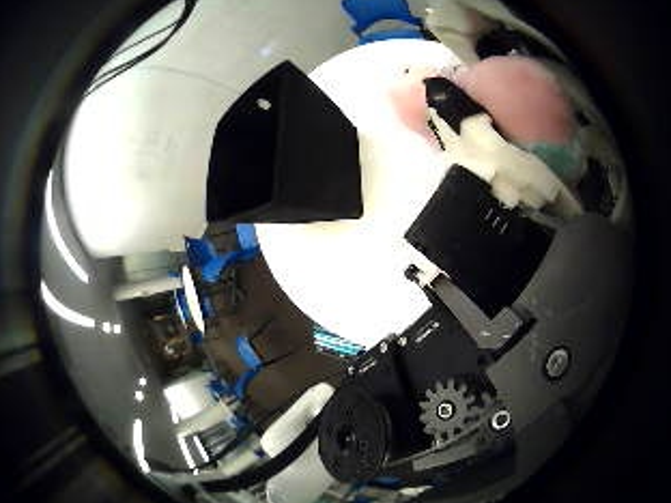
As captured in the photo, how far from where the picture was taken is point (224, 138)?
0.320 meters

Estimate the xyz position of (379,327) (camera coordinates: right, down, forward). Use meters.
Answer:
(0.124, 0.216, 0.421)

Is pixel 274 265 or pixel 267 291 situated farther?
pixel 267 291

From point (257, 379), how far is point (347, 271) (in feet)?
12.454

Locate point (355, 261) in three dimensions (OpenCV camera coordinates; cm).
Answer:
(5.7, 2.7, 44.5)

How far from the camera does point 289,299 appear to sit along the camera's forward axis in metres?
1.815

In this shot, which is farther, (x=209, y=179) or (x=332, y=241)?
(x=332, y=241)

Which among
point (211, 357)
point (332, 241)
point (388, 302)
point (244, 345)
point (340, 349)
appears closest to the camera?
point (388, 302)

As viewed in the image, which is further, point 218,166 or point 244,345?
point 244,345

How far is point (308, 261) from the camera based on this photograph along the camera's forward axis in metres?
0.532

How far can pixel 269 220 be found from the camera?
0.322 meters

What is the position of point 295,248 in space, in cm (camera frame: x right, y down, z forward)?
(-14.0, -1.1, 55.8)

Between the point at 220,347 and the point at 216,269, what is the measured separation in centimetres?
451.2

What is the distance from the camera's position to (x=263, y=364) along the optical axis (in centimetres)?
145.8

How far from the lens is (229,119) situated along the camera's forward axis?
0.300m

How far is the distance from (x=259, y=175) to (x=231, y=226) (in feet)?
8.579

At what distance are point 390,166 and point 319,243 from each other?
0.303 m

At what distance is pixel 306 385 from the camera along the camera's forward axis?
72.65 inches

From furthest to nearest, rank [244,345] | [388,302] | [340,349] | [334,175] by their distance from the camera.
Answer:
[244,345]
[340,349]
[388,302]
[334,175]

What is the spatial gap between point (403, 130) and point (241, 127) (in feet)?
1.467

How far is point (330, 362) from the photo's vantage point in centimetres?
160.1

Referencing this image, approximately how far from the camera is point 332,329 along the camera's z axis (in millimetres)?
507

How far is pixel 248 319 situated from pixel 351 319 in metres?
2.604
